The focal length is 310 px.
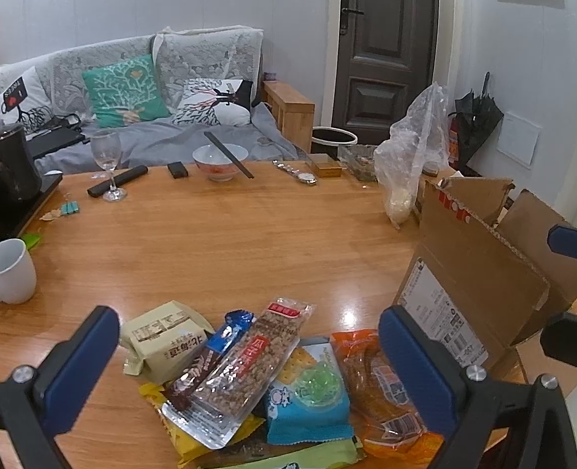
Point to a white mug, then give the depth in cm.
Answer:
[8,273], 25.5 cm

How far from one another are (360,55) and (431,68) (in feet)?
2.181

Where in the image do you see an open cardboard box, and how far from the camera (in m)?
(477, 275), 0.215 m

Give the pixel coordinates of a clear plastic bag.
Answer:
(407,165)

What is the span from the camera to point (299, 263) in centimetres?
44.0

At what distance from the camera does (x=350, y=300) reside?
1.263ft

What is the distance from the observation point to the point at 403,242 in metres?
0.504

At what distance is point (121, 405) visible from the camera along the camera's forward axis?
0.229 meters

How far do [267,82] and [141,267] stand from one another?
5.052ft

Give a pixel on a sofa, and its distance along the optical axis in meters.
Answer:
(171, 67), 1.407 meters

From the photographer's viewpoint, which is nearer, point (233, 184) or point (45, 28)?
point (233, 184)

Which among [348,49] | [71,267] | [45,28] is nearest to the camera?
[71,267]

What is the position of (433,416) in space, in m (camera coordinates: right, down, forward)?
(0.044, 0.053, 0.072)

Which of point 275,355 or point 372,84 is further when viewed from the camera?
point 372,84

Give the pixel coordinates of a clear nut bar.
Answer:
(246,373)

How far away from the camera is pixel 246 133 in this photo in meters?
1.304

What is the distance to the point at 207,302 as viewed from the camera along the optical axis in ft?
1.178

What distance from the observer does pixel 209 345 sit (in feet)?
0.844

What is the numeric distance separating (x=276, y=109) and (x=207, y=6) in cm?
82.8

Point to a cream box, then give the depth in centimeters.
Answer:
(164, 338), 25.0 centimeters

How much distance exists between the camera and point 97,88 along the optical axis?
1210 millimetres

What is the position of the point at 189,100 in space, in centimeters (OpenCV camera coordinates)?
(-48.3, -67.1, 137.7)

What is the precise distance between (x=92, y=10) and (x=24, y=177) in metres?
1.564
